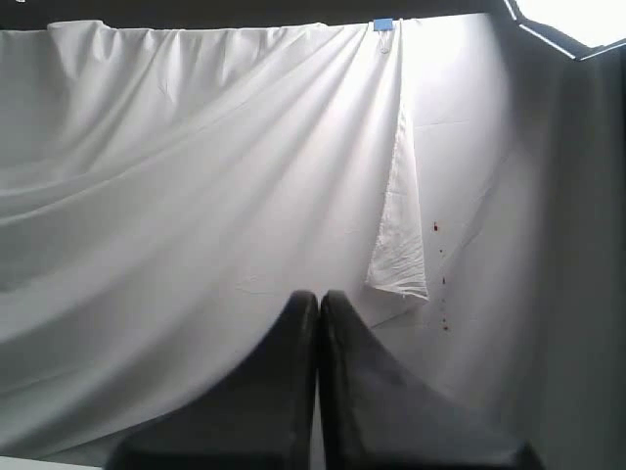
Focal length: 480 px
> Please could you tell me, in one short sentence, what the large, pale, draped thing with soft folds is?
It is a sheet of fabric or similar material hung up like a curtain.
> Now find how far the white cloth backdrop at [197, 176] is from the point at [396, 219]. Round it.
roughly 0.5 meters
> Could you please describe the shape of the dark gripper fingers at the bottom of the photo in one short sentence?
They are two dark wedges that widen towards the bottom, with a narrow gap between them.
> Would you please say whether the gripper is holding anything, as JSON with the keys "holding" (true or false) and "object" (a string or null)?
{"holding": false, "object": null}
> How much distance separates the camera from the point at [463, 164]? Round it.
roughly 1.2 meters
> The point at [476, 277] is how far from the camera? Round it.
roughly 1.2 meters
> What depth would a depth sensor at the camera report for the white cloth backdrop at [197, 176]? Round it.
roughly 1.3 meters
